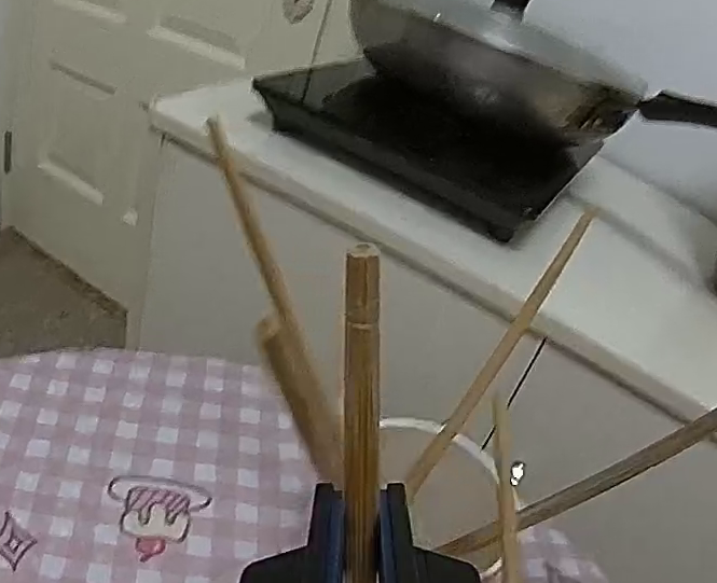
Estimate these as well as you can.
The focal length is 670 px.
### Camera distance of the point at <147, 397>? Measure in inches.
Approximately 15 in

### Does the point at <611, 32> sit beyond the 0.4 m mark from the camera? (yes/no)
Yes

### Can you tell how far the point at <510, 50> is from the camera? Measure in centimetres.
Approximately 51 cm

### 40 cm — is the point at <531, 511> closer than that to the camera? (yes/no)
Yes

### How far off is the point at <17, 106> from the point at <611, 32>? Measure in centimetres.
Approximately 133 cm

